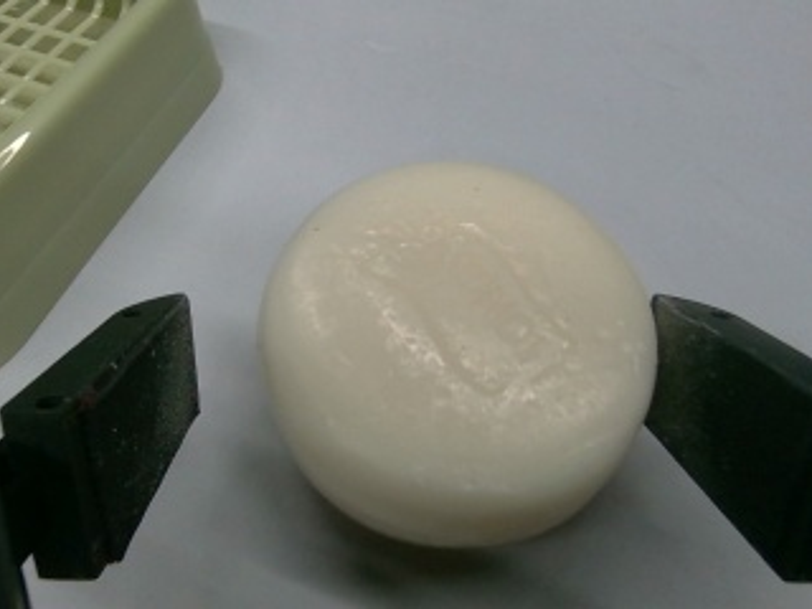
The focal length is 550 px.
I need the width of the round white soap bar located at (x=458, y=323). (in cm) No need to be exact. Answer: 6
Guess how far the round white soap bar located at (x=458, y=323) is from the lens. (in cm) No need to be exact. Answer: 8
